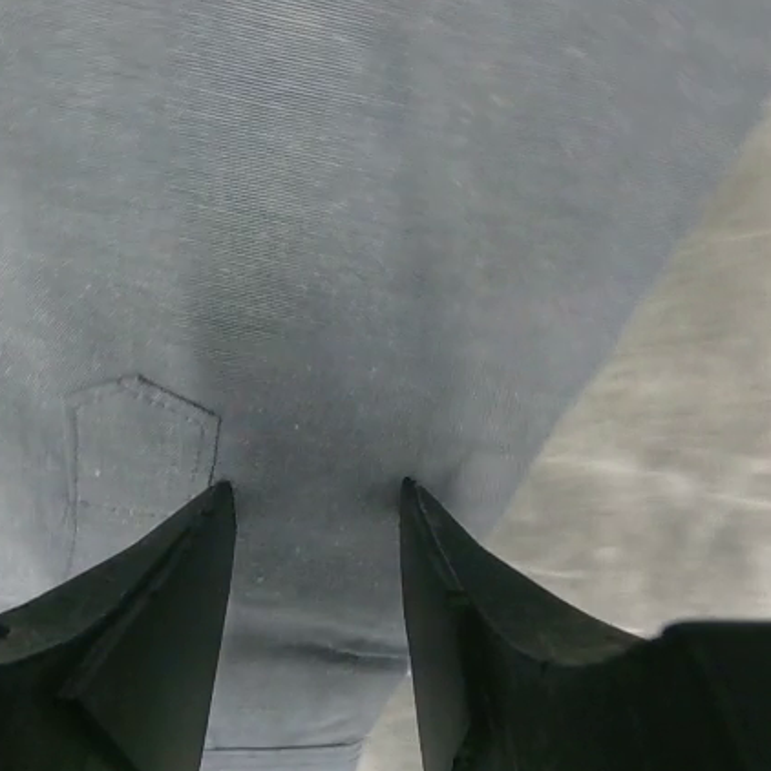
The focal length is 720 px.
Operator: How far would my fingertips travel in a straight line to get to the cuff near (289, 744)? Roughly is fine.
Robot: ~3 in
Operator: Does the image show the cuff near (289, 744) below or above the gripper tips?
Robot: below
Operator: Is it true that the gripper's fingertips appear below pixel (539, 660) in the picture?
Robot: no
